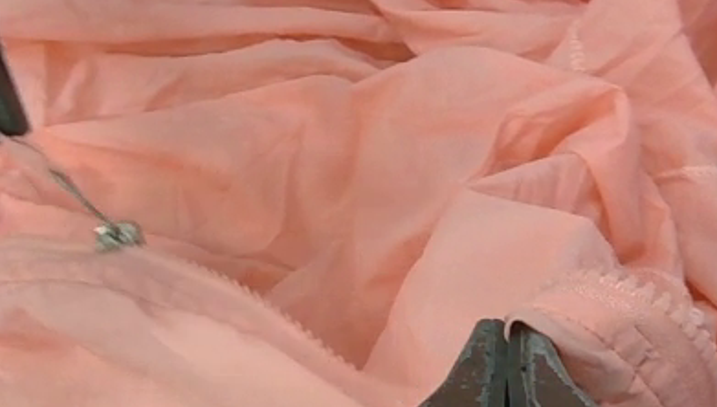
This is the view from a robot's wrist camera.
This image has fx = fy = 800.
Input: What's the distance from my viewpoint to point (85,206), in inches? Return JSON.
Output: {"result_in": 13.8}
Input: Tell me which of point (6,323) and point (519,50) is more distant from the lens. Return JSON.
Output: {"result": "point (519,50)"}
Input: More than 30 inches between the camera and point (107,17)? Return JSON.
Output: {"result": false}
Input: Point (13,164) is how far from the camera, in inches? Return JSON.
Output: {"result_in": 14.1}
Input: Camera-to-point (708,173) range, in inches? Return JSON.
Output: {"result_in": 10.9}
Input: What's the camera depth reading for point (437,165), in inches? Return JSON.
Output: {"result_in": 11.3}
